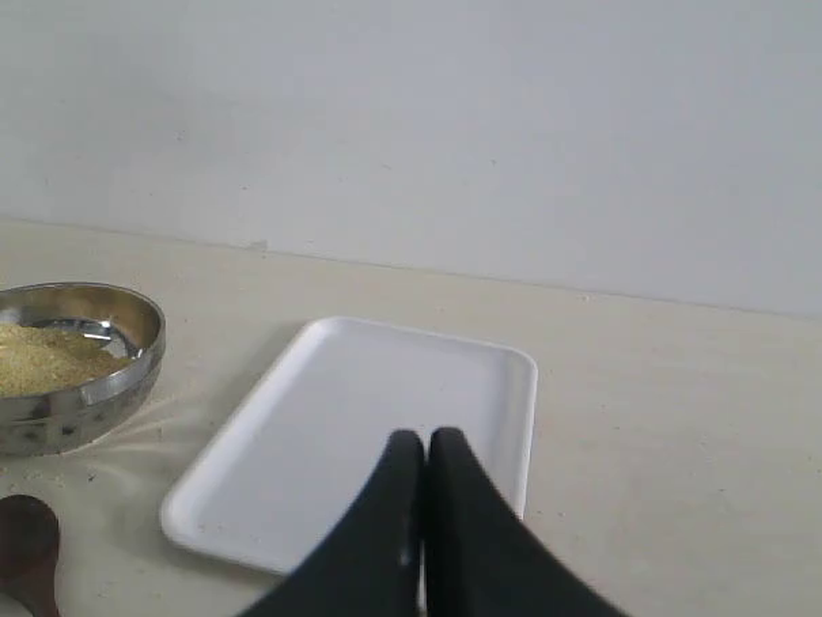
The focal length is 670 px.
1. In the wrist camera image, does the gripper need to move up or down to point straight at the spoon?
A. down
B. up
A
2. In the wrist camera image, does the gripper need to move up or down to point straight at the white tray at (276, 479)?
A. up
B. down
B
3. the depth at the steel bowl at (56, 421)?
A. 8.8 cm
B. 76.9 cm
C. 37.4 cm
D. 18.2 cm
C
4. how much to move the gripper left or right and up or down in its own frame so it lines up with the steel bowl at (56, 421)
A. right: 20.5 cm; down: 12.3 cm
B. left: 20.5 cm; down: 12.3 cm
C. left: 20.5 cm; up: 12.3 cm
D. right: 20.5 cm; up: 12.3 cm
B
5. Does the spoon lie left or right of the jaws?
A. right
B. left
B
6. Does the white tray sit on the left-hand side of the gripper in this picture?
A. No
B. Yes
B
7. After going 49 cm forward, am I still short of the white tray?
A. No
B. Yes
A
